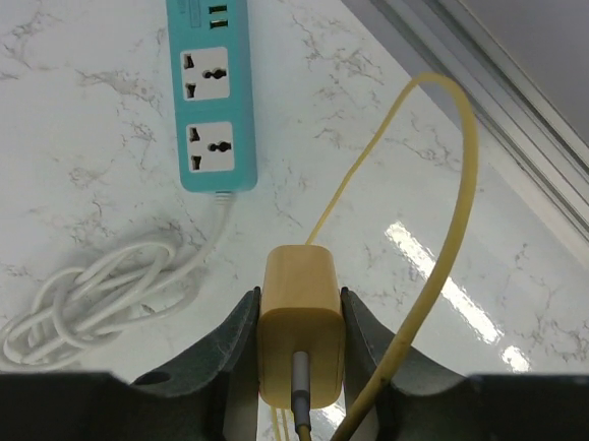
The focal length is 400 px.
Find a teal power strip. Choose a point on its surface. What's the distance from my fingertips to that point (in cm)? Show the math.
Where the fingertips would meet: at (302, 300), depth ≈ 14.9 cm
Teal power strip: at (209, 29), depth ≈ 26.9 cm
Forward = object depth - fingertip depth = 26.9 - 14.9 = 12.0 cm
Right of the fingertips ≈ -6.5 cm
Down from the fingertips ≈ -16.7 cm
Distance = √(forward² + right² + down²) = √(12.0² + (-6.5)² + (-16.7)²) = 21.6 cm
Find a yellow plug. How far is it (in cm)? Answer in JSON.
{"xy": [301, 317], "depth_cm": 11.9}
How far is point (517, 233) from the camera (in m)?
0.289
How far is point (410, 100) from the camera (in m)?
0.286
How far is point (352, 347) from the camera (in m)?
0.106
